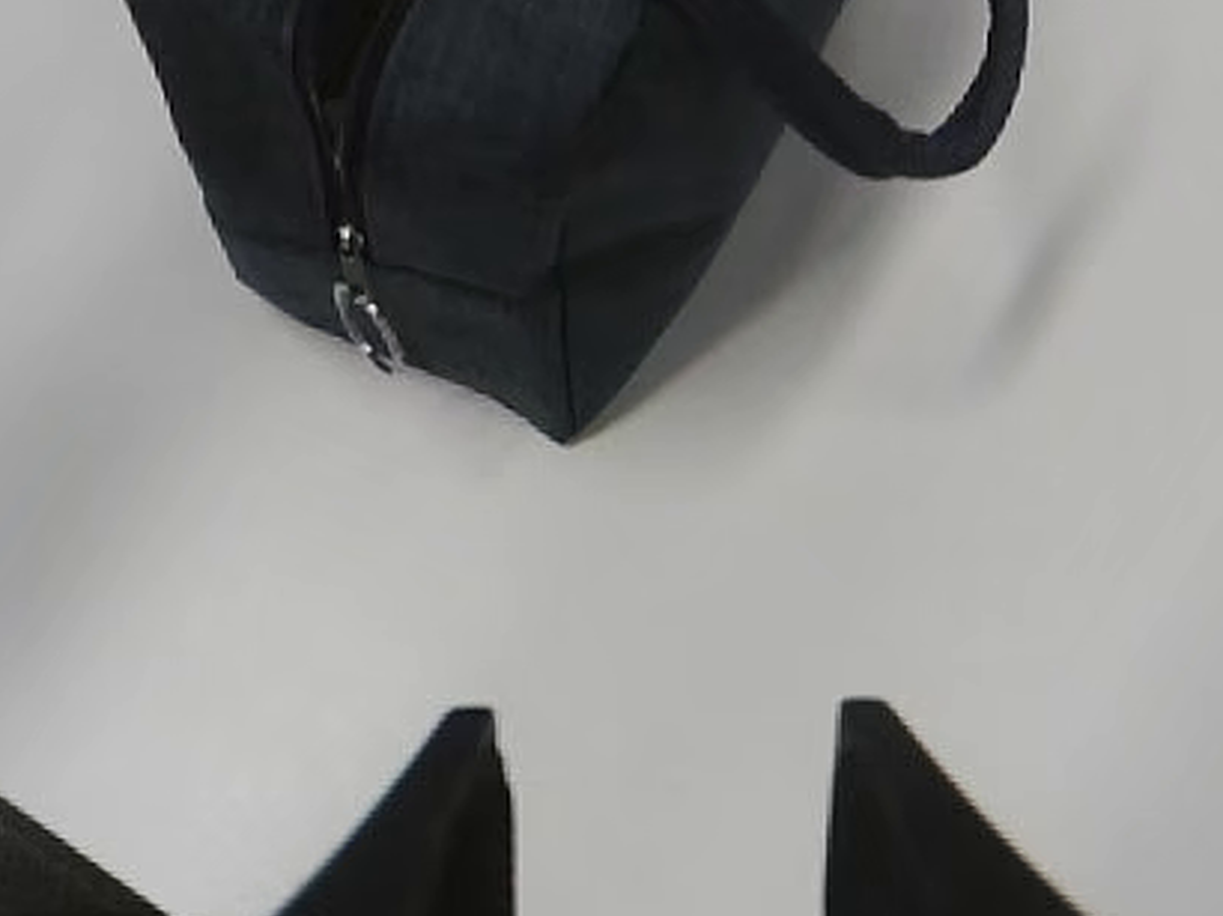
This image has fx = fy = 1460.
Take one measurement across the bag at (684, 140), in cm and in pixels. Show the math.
Real size ~ 19.9 cm
Edge pixels: (180, 140), (994, 140)
Size in the image = 994 - 180 = 814 px
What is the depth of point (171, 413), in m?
0.47
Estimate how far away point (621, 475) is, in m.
0.46
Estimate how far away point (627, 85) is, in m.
0.32
